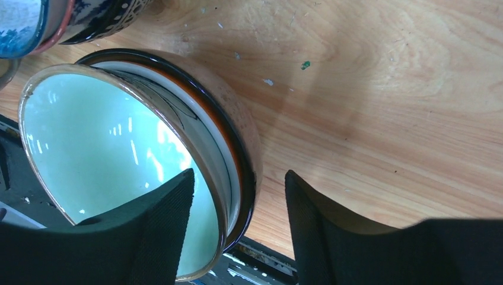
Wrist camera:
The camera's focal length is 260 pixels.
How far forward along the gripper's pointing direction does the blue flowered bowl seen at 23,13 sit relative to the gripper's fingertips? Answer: 0.047m forward.
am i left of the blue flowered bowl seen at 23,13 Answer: no
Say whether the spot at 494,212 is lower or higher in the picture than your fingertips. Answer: Lower.
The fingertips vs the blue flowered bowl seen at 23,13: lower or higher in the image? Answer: Lower.
